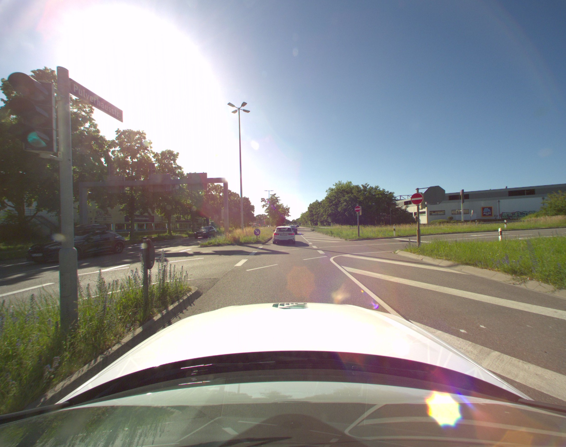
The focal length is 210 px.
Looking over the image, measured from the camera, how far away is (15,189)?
63.3 feet

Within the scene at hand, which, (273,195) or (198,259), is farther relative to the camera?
(273,195)

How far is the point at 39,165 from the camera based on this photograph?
18.5 meters

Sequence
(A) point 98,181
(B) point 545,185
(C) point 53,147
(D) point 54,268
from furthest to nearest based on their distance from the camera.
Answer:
(B) point 545,185, (A) point 98,181, (D) point 54,268, (C) point 53,147

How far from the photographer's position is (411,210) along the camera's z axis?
210 ft

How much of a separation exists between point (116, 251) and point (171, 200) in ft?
75.5

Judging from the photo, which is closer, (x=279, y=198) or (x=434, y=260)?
(x=434, y=260)

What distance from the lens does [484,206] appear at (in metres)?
50.7

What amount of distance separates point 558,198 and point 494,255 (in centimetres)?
4933

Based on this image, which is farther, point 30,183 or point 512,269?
point 30,183

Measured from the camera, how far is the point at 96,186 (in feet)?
64.5

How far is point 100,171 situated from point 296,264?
26.4 metres

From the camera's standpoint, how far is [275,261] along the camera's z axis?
28.8 ft

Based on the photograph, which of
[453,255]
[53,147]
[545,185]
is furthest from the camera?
[545,185]

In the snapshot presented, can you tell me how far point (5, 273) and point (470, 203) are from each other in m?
71.5

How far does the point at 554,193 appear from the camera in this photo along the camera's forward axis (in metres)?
37.2

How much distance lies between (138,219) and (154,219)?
524 centimetres

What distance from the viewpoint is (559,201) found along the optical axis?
32370mm

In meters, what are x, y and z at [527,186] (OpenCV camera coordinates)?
(53.37, -7.77, 47.06)

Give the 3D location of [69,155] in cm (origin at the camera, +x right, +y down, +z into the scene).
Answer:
(-285, -87, 278)

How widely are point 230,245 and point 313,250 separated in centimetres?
704

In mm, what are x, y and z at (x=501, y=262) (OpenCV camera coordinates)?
(6079, 1136, 5994)

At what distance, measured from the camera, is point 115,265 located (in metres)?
9.01
